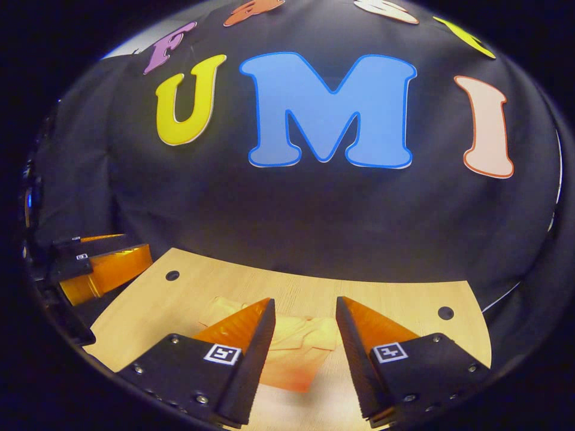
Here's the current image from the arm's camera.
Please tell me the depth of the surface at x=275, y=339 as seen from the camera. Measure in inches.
14.6 inches
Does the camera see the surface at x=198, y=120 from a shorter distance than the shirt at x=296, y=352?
no
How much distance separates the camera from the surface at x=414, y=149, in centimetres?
34.2 centimetres
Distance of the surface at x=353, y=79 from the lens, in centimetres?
30.4 centimetres
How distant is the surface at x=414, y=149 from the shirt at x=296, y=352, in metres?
0.587 metres
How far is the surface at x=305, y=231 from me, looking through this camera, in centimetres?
51.9 centimetres
